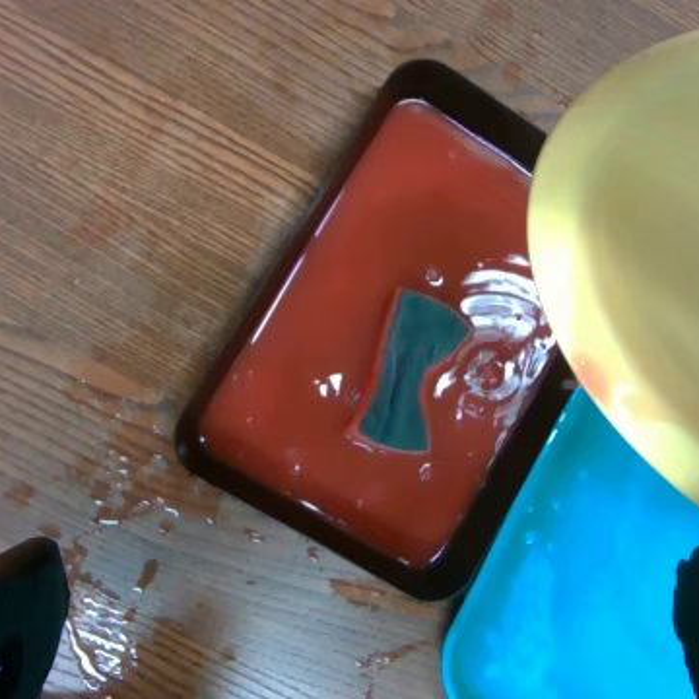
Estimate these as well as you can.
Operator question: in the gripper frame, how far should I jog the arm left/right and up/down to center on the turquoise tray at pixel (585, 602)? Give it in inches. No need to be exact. right 5 in and down 10 in
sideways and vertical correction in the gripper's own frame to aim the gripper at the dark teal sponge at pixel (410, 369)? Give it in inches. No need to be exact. right 1 in and down 4 in
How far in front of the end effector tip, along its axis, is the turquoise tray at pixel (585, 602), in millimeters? 222 mm
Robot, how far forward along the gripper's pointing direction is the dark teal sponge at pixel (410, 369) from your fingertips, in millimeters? 272 mm
